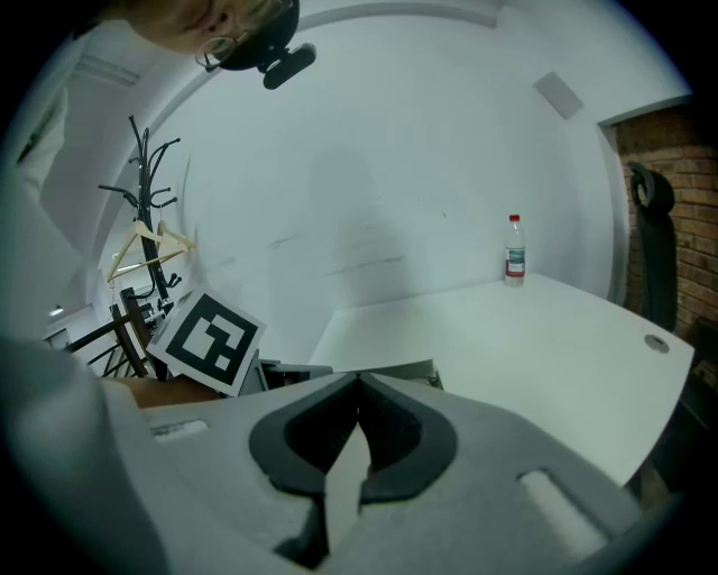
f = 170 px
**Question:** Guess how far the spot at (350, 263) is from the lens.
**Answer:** 22.7 inches from the camera.

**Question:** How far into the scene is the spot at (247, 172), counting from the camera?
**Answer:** Maybe 20.6 inches.

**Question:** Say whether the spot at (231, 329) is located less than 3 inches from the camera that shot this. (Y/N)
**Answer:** N

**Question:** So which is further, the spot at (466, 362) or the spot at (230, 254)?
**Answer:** My answer is the spot at (230, 254).

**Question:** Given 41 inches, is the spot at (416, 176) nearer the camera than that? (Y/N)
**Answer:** Y

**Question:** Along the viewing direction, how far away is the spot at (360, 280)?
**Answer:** About 23.1 inches from the camera.

